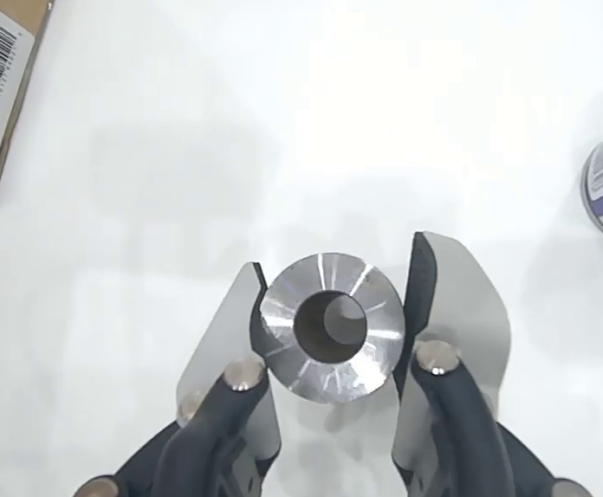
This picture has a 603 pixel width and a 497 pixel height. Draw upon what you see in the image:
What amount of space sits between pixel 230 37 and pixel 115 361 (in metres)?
0.15

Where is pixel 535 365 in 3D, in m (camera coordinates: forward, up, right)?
(0.139, -0.043, 0.082)

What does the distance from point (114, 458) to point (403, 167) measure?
167 mm

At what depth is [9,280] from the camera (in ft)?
0.68

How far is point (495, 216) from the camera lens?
0.15m

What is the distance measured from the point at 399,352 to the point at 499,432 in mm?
31

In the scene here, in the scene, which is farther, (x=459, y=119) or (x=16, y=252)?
(x=16, y=252)

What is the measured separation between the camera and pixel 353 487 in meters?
0.15

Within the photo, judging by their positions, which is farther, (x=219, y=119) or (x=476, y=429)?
(x=219, y=119)

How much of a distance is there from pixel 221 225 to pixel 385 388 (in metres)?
0.09

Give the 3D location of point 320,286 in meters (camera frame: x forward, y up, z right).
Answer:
(0.106, -0.010, 0.004)

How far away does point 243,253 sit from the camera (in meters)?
0.17

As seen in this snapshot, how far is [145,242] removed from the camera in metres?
0.19

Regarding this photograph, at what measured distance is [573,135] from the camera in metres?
0.14

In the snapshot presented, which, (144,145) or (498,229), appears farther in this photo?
(144,145)

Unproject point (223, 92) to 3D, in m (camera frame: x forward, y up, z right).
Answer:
(0.183, 0.066, -0.034)

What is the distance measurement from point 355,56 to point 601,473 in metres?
0.18

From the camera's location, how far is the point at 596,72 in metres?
0.14

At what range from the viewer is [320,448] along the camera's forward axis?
159 mm

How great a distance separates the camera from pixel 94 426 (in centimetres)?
18.6

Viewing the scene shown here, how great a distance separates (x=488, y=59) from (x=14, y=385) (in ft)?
0.81

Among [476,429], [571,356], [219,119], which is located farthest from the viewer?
[219,119]

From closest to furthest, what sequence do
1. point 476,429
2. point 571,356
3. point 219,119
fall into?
point 476,429 → point 571,356 → point 219,119
